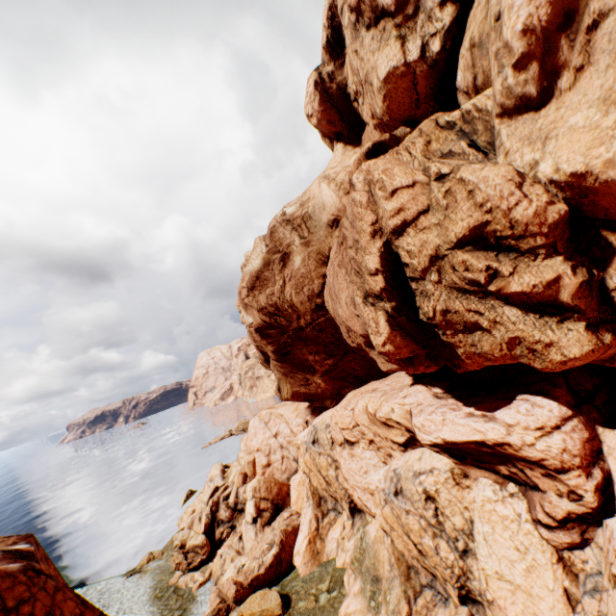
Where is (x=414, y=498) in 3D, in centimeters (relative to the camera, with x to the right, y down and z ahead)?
(512, 915, 1482)

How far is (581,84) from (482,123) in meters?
3.04

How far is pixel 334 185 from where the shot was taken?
1800 cm

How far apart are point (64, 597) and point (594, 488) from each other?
1556 centimetres

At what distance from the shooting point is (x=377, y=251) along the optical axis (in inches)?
409

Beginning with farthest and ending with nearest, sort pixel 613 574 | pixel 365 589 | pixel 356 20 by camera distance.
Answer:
pixel 365 589 → pixel 356 20 → pixel 613 574

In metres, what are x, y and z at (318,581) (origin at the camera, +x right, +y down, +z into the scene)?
(0.71, 19.14, 21.53)

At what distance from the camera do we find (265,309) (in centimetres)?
2233

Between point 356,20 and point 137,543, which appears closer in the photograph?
point 356,20

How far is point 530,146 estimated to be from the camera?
22.6 feet

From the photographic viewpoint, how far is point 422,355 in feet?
38.0

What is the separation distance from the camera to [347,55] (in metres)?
14.8

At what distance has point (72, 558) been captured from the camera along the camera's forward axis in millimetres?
39562

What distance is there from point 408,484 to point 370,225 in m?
12.8

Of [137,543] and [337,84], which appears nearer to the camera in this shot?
[337,84]

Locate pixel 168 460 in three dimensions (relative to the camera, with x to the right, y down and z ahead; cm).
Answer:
(-3251, 3566, 7200)

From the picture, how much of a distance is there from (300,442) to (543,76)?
28.5 m

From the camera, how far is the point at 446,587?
13.9 meters

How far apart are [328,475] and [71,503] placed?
69070 mm

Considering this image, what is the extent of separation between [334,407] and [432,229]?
18.7m

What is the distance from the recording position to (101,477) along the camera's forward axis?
76.9 m

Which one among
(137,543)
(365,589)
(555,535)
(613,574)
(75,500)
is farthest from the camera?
(75,500)

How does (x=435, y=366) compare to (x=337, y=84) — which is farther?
(x=337, y=84)
